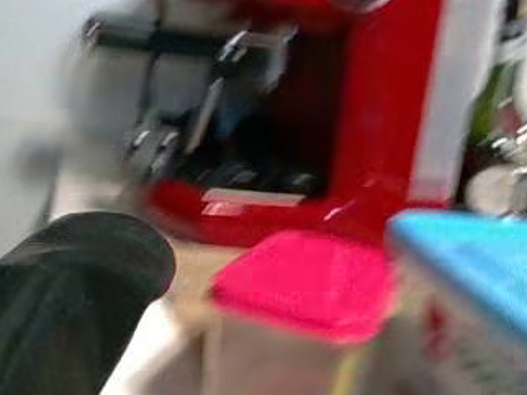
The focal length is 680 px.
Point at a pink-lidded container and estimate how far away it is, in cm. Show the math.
Pixel: (305, 300)
Edges: (215, 321), (366, 371)
Apparent size = sqrt((366 - 215)^2 + (371 - 321)^2) = 159 px
Real size ≈ 5.7 cm
Depth = focal length * real size / apparent size = 680 * 5.7 / 159 = 24.4 cm
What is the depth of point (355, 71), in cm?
49.1
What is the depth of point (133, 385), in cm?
29.3
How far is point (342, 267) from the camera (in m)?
0.281
